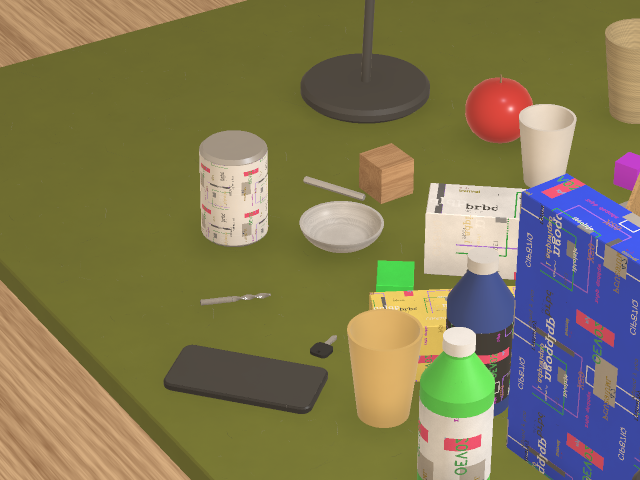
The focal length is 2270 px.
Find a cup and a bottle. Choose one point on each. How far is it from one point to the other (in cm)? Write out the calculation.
Cup: pixel (384, 364), depth: about 215.7 cm
Bottle: pixel (456, 412), depth: about 205.3 cm
Gap in the image plane: about 7.3 cm
Depth gap = 215.7 - 205.3 = 10.4 cm
Total distance = sqrt(gap in the image plane^2 + depth gap^2) = sqrt(7.3^2 + 10.4^2) = 12.7 cm
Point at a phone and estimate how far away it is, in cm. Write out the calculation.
Position in the image: (246, 379)
Opposite edges: (172, 366), (320, 392)
Size in pixels = sqrt((320 - 172)^2 + (392 - 366)^2) = 150 px
Actual size: about 15.5 cm
Distance from the camera = focal length * actual size / size in pixels = 2270 * 15.5 / 150 = 234.6 cm
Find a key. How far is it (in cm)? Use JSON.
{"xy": [323, 348], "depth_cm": 231.7}
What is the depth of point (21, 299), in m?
2.442
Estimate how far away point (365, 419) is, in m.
2.210
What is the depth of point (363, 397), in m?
2.194
